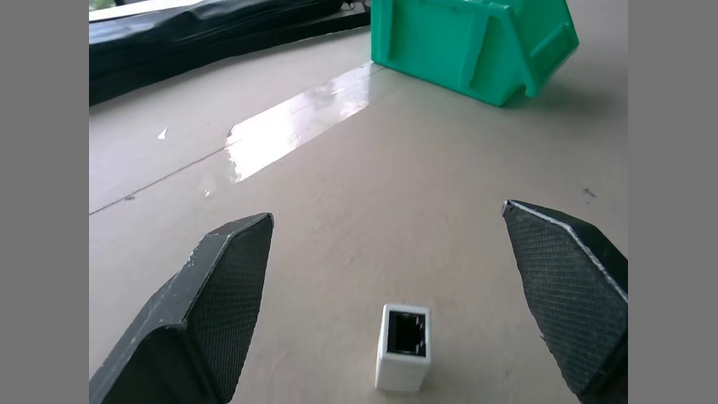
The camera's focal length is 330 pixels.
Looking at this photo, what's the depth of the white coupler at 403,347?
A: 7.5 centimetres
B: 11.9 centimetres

B

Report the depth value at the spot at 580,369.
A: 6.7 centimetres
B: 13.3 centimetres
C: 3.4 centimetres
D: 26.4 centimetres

A

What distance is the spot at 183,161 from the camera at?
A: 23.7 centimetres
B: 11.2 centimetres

A

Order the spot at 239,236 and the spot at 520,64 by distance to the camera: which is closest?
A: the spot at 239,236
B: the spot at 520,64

A

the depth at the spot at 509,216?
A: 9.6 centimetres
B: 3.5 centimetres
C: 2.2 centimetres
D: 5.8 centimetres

A

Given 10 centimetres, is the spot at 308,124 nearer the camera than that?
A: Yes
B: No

B

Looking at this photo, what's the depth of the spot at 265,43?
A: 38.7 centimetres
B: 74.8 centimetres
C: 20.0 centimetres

A

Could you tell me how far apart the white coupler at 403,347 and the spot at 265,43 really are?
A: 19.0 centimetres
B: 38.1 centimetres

B

